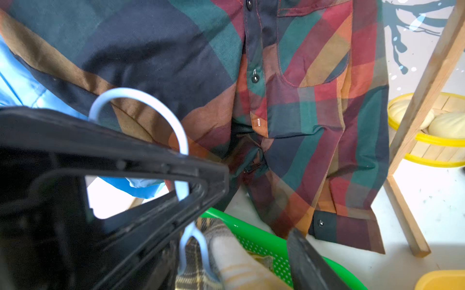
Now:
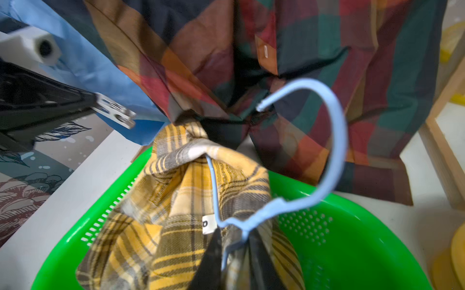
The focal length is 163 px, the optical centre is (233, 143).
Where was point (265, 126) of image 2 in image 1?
[258, 176]
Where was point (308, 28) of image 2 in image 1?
[291, 108]
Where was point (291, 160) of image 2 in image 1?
[283, 214]
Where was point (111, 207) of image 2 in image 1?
hidden
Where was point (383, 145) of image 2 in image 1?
[356, 198]
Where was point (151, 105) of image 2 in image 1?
hidden
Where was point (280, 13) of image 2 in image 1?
[269, 96]
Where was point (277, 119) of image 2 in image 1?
[268, 171]
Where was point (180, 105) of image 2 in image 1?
hidden
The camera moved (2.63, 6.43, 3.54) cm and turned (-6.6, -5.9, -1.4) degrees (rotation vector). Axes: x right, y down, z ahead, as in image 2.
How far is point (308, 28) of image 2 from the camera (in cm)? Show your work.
Match in image 1: (291, 108)
Lens distortion: small, but non-square pixels can throw off triangulation
Estimated depth ≈ 22.3 cm
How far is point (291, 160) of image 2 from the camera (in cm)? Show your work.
Match in image 1: (283, 214)
Lens distortion: small, but non-square pixels can throw off triangulation
Estimated depth ≈ 27.2 cm
